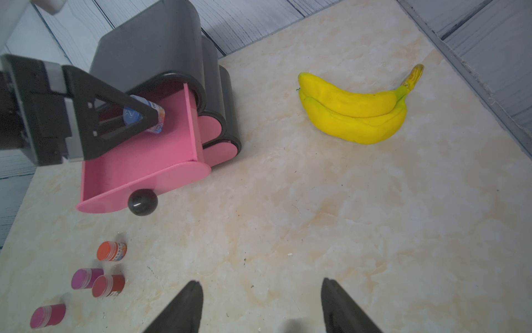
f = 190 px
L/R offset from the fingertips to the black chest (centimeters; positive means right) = -13.8
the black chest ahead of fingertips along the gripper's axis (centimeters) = 21.8
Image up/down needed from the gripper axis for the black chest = up
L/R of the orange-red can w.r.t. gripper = left
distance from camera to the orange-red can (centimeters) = 33.7
